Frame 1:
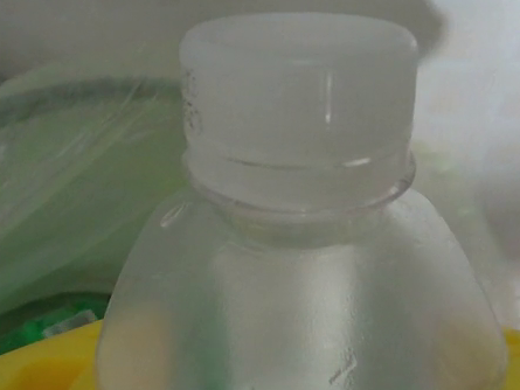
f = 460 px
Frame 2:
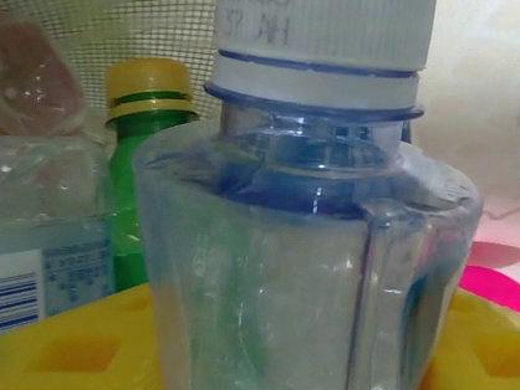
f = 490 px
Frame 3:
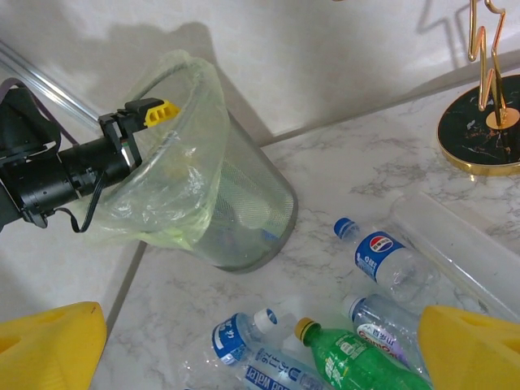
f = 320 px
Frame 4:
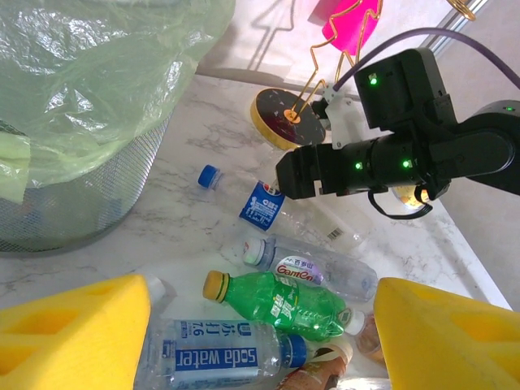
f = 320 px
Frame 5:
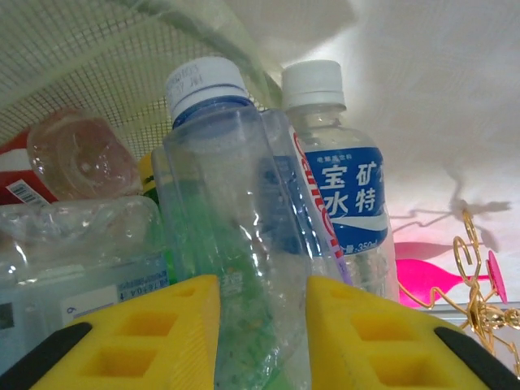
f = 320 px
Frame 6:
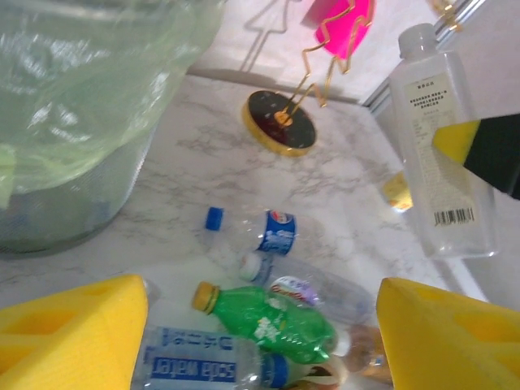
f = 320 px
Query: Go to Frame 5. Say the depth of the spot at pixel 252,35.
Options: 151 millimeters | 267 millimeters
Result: 267 millimeters
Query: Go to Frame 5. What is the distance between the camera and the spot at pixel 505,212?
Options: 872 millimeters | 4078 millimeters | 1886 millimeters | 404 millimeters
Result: 404 millimeters
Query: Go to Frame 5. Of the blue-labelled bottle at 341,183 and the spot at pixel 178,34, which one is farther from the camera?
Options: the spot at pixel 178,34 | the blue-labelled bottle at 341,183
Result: the spot at pixel 178,34
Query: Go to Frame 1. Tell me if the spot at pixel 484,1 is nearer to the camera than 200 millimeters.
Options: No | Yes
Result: No
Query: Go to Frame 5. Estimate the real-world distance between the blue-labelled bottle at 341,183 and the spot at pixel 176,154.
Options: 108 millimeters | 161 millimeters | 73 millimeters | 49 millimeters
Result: 73 millimeters
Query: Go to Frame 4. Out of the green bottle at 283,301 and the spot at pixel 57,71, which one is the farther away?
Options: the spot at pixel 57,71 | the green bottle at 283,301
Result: the green bottle at 283,301
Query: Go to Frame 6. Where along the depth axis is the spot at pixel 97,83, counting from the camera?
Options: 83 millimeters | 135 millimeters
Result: 135 millimeters
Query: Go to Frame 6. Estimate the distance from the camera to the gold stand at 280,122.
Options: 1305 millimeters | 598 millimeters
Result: 598 millimeters
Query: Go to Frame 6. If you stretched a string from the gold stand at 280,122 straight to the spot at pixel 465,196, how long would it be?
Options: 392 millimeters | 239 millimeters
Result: 392 millimeters
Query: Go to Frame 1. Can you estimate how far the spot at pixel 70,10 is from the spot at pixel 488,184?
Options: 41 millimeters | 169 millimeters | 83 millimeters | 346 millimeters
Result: 346 millimeters
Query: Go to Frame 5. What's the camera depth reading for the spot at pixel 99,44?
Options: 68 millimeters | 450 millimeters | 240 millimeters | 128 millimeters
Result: 240 millimeters
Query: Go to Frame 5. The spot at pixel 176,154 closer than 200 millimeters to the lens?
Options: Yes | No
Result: Yes
